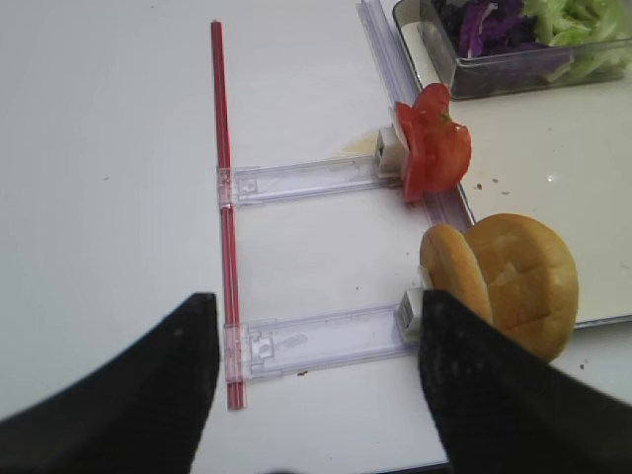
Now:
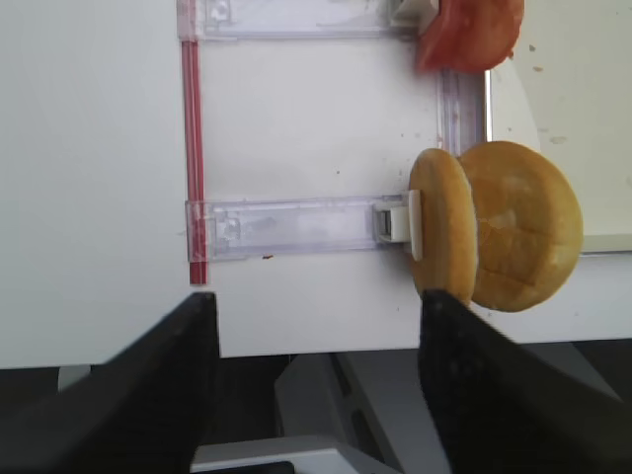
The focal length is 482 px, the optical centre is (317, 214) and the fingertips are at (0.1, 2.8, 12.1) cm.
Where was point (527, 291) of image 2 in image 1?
[548, 323]
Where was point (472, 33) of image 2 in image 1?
[439, 162]
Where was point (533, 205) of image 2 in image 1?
[522, 246]
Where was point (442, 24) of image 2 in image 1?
[413, 155]
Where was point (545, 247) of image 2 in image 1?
[545, 273]
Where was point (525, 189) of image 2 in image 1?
[512, 238]
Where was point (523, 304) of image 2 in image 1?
[551, 342]
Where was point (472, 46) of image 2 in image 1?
[441, 170]
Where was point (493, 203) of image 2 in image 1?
[493, 265]
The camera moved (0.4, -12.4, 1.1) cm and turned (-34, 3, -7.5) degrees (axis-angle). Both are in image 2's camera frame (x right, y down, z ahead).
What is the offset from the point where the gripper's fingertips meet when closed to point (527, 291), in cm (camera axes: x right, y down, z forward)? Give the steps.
Same point in image 1: (548, 323)
Lens distortion: small
Without the rotation = (548, 323) rotated by (34, -3, 7.5) degrees = (526, 57)
Parallax in y = 57 − 291 = -234 px
Pixels from centre = 57 − 214 = -157 px
Depth = (focal length × move down − pixels from centre × move ahead) / parallax = (482 × (-12.4) − (-157) × 1.1) / (-234) = (-5976.8 − (-172.7)) / (-234) = -5804.1 / (-234) = 24.8 cm
Right of the camera = (x − centre x) × depth / focal length = (527 − 317) × 24.8 / 482 = 10.8 cm
Down from the camera = (y − centre y) × depth / focal length = (291 − 214) × 24.8 / 482 = 4.0 cm
Offset = (right, down, depth) − fingertips = (10.8, 4.0, 24.8) − (0.1, 2.8, 12.1) = (10.7, 1.2, 12.7) cm
Would closing now pinch that exact spot? no
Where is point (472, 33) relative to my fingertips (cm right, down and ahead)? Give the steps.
Same point in image 1: (439, 162)
Lens distortion: small
Without the rotation = (439, 162) rotated by (34, -3, 7.5) degrees = (472, -165)
Parallax in y = -165 − 33 = -198 px
Pixels from centre = -165 − 214 = -379 px
Depth = (focal length × move down − pixels from centre × move ahead) / parallax = (482 × (-12.4) − (-379) × 1.1) / (-198) = (-5976.8 − (-416.9)) / (-198) = -5559.9 / (-198) = 28.1 cm
Right of the camera = (x − centre x) × depth / focal length = (472 − 317) × 28.1 / 482 = 9.0 cm
Down from the camera = (y − centre y) × depth / focal length = (33 − 214) × 28.1 / 482 = -10.6 cm
Offset = (right, down, depth) − fingertips = (9.0, -10.6, 28.1) − (0.1, 2.8, 12.1) = (8.9, -13.4, 16.0) cm
Would closing now pinch that exact spot? no
